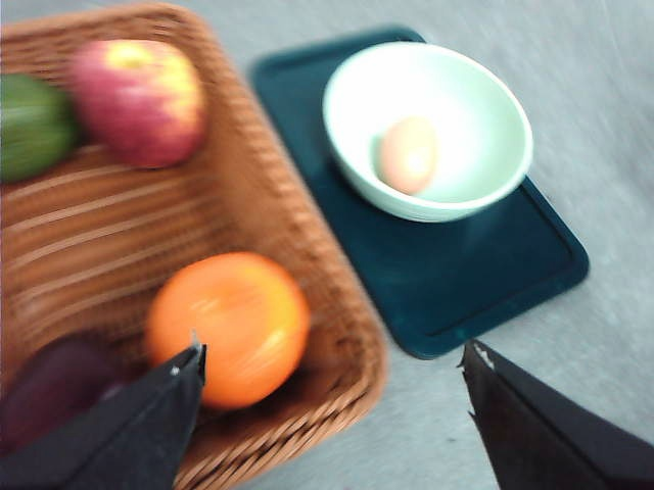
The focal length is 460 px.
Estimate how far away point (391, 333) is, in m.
0.298
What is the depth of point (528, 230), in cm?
35.3
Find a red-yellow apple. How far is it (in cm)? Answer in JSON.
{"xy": [138, 100], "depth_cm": 25.9}
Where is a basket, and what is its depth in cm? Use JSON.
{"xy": [257, 204], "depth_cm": 28.3}
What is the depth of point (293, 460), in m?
0.259
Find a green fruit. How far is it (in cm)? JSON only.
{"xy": [31, 125], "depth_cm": 26.6}
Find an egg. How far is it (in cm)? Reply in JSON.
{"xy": [409, 153], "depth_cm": 34.6}
